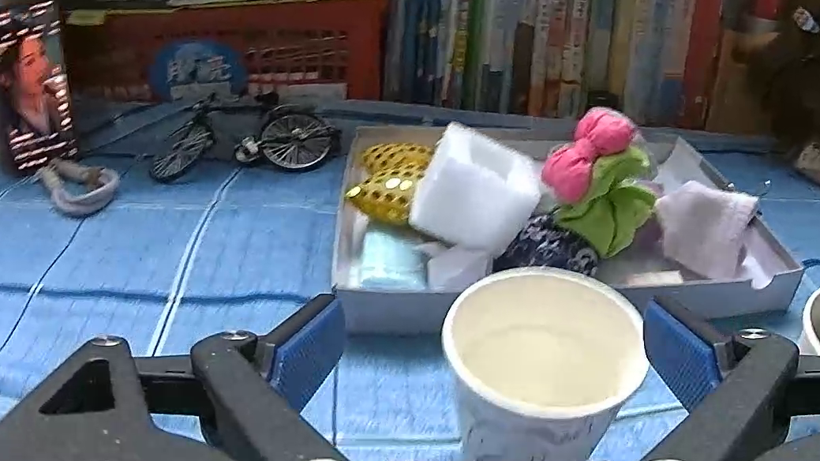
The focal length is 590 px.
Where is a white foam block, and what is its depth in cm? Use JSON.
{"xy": [475, 193], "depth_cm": 33.6}
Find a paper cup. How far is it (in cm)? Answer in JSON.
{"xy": [541, 363], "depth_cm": 23.8}
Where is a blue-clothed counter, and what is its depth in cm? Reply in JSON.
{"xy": [108, 249], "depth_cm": 34.9}
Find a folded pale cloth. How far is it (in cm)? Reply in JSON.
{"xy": [706, 221], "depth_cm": 37.3}
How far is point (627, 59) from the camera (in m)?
0.66
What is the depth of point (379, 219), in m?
0.39
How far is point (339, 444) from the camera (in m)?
0.25
